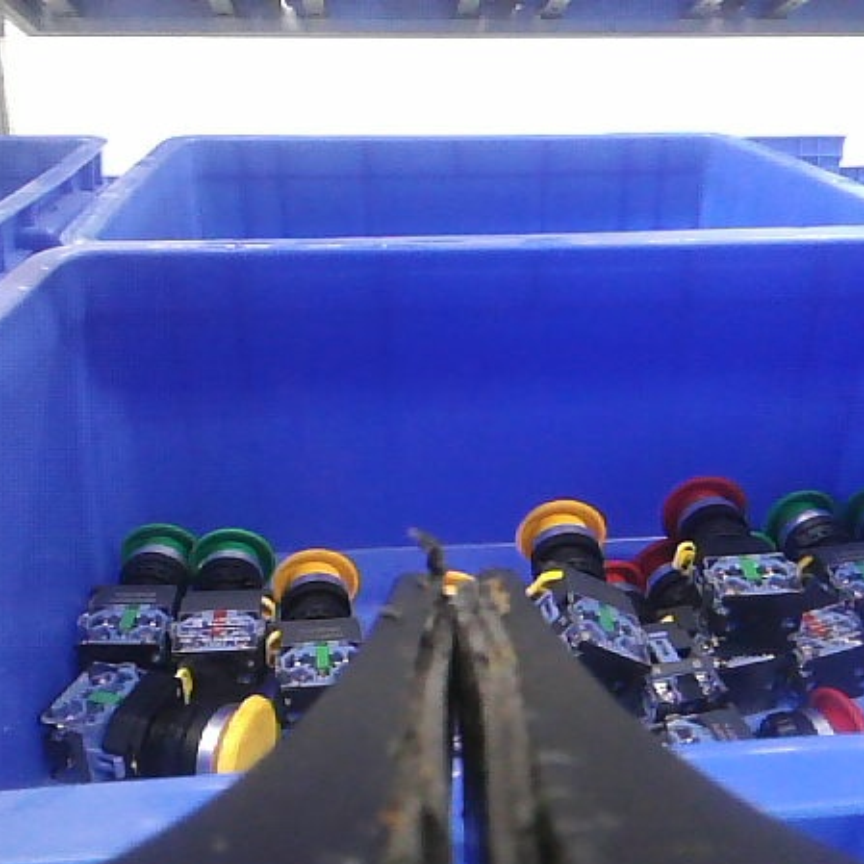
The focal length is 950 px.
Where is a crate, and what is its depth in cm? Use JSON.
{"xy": [203, 187], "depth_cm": 68.3}
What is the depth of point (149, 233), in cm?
55.1
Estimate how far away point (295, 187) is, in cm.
68.6
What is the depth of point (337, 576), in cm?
41.2
